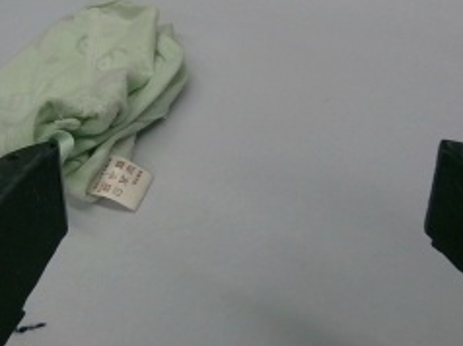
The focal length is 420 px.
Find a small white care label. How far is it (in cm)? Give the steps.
Location: (123, 183)
Edge pixels: (102, 173), (142, 193)
Size in pixels = √((142 − 102)² + (193 − 173)²) = 45 px
True size ≈ 2.0 cm
Depth = focal length × true size / size in pixels = 420 × 2.0 / 45 = 18.7 cm
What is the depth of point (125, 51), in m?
0.246
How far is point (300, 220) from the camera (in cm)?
16.2
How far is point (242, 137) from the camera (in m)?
0.201
